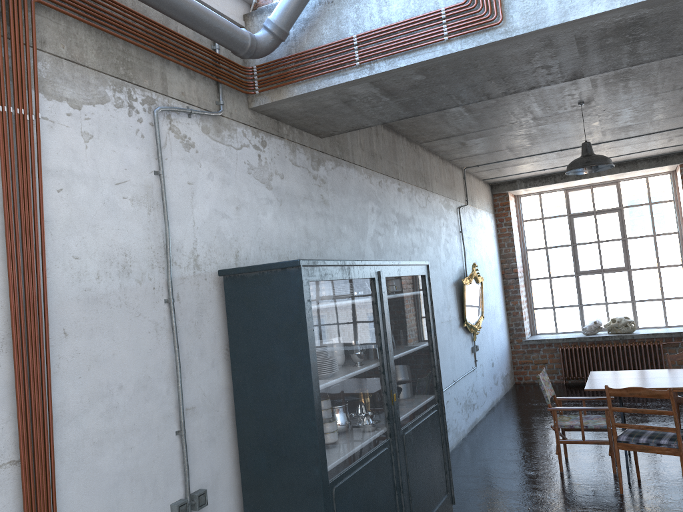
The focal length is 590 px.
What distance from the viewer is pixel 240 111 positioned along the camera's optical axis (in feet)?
13.2

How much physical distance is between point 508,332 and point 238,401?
8.86 metres

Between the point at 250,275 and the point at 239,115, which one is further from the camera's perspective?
the point at 239,115

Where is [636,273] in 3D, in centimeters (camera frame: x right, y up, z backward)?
(560, -34, -1122)

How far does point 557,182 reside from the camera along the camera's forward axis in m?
11.0

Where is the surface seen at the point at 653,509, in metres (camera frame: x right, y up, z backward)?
(2.64, -2.14, -4.99)

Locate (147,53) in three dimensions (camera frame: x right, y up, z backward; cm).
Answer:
(-107, 112, -327)

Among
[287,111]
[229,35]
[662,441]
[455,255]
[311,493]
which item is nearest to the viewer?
[311,493]

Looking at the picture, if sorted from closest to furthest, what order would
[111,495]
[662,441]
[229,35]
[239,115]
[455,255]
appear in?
[111,495]
[229,35]
[239,115]
[662,441]
[455,255]

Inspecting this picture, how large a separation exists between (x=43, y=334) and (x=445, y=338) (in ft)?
19.3

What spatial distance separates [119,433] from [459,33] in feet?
9.27

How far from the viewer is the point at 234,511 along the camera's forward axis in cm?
348

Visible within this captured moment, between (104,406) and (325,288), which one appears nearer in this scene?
(104,406)

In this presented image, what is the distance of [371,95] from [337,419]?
2.18m

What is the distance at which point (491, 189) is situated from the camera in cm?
1156

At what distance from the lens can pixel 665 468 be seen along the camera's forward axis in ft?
19.5

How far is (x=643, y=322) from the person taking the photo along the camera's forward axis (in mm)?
11150

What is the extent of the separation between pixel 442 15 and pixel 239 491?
3.07 meters

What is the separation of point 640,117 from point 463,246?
2.93 m

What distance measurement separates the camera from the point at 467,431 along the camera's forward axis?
8067 mm

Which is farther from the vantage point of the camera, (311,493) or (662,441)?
(662,441)

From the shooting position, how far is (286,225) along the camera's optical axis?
14.4 ft

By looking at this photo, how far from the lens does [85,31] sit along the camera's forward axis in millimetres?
2891
